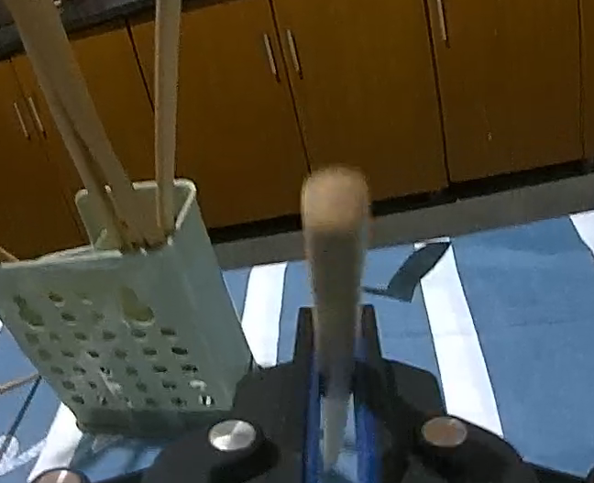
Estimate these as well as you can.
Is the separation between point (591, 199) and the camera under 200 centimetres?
yep

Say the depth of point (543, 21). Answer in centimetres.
The depth is 128.1 centimetres.

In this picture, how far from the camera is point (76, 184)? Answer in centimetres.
Depth: 161.5 centimetres.

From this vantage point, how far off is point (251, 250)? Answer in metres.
Looks like 1.657 metres.

